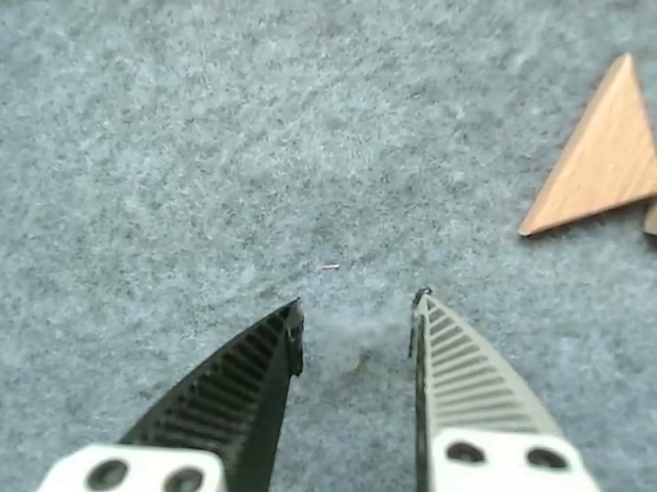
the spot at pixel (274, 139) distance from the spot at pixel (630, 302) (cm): 10.5
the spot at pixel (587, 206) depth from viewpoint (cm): 11.3
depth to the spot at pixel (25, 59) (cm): 14.1
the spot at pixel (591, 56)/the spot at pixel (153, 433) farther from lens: spot at pixel (591, 56)
